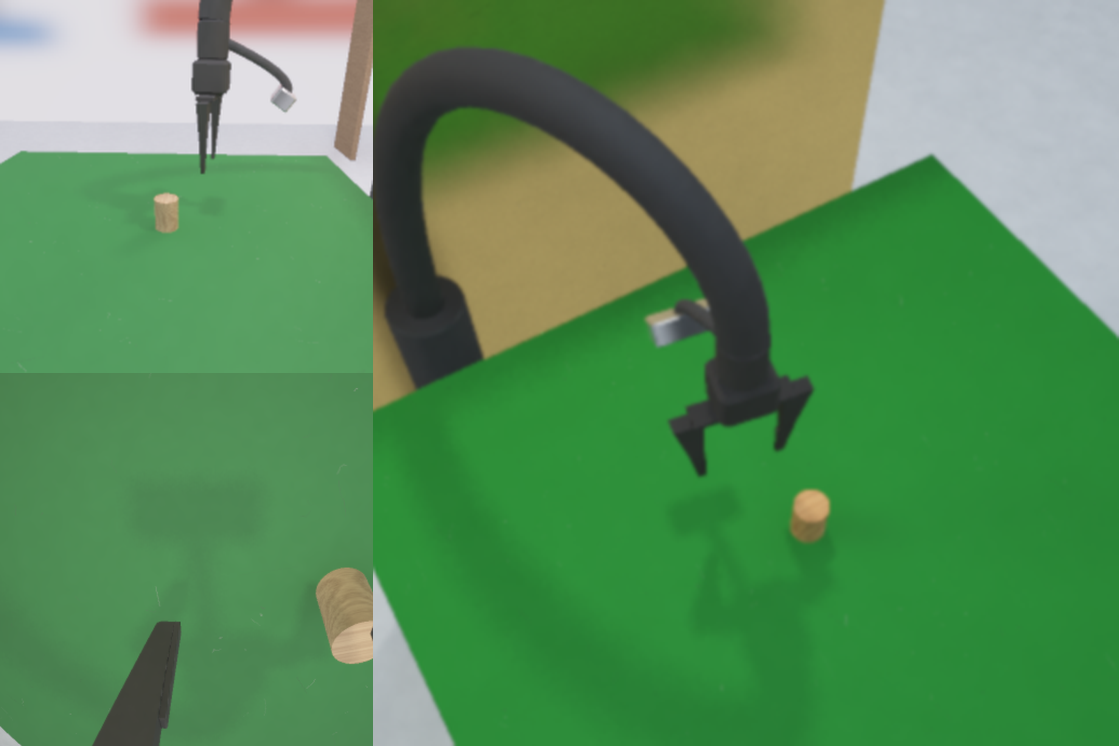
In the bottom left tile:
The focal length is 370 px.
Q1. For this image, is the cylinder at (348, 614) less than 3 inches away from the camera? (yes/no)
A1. No

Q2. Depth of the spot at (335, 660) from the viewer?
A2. The camera is 10 inches from the spot at (335, 660).

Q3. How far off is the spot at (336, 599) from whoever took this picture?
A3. It's about 8 inches away.

